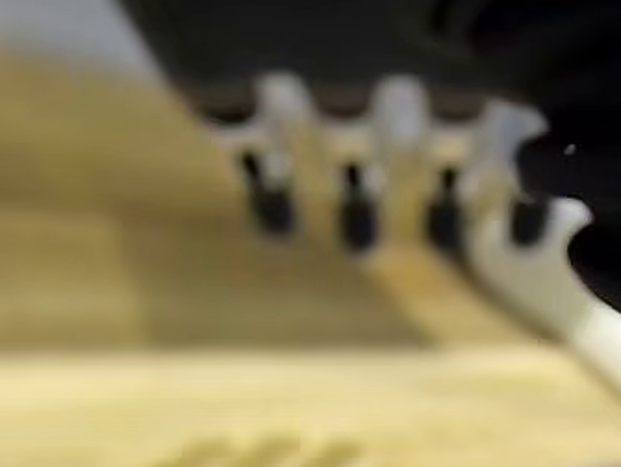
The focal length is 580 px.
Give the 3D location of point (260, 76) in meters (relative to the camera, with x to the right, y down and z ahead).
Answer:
(-0.008, -0.027, 0.114)

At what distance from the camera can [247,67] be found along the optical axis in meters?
0.111

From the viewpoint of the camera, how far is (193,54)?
0.111m

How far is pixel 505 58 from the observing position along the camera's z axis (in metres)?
0.072

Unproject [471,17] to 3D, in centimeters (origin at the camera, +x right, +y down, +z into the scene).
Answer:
(1.9, -2.5, 7.2)

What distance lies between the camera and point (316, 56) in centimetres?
10.4

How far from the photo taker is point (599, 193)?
6.6cm

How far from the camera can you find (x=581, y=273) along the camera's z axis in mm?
79

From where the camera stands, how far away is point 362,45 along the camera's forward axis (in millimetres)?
100

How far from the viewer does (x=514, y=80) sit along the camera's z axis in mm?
73

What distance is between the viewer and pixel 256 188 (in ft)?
0.552

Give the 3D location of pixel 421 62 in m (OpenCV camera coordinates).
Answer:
(0.019, -0.028, 0.101)
